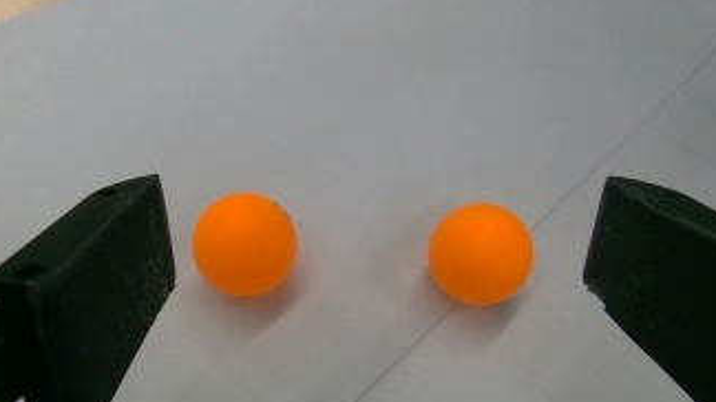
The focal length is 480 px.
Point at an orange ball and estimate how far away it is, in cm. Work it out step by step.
Location: (244, 244)
Endpoints: (198, 221), (290, 267)
Size in pixels = sqrt((290 - 198)^2 + (267 - 221)^2) = 103 px
Real size: about 3.8 cm
Depth = focal length * real size / size in pixels = 480 * 3.8 / 103 = 17.7 cm
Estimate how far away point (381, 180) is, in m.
0.231
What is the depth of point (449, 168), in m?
0.238
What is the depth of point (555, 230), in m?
0.222
